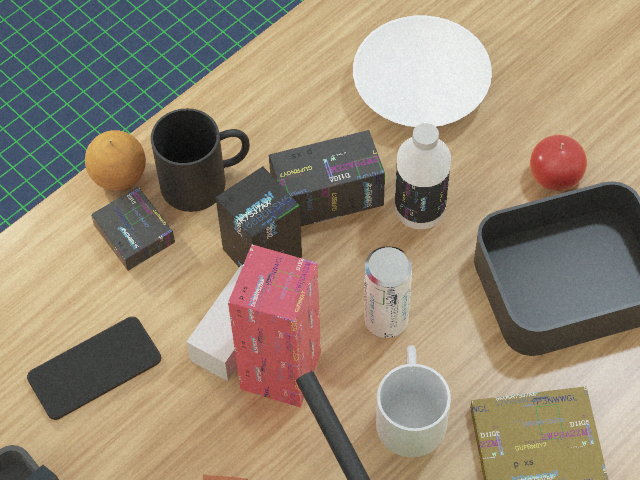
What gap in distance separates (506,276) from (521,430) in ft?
0.688

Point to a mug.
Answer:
[188,145]

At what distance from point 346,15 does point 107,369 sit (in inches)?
23.65

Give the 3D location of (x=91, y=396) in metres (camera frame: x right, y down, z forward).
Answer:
(-0.265, 0.182, 1.773)

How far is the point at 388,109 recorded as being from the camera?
196.9 cm

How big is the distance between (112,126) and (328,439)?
4.874 feet

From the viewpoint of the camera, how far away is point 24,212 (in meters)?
2.878

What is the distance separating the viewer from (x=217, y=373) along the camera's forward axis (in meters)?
1.787

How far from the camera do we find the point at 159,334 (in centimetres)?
182.2

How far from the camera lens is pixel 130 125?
2.975 metres

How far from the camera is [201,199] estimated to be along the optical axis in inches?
74.33

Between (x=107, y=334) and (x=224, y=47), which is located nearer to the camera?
(x=107, y=334)

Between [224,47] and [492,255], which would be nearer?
[492,255]

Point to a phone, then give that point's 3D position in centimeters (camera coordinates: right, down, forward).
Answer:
(93, 367), at (-26.6, 14.9, 179.2)

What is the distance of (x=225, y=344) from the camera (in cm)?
175.8

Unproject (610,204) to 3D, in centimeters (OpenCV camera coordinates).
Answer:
(35.8, -4.4, 188.2)

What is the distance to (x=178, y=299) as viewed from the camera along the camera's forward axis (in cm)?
184.5

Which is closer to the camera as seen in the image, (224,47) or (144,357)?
(144,357)

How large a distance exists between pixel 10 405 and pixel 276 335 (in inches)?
14.19
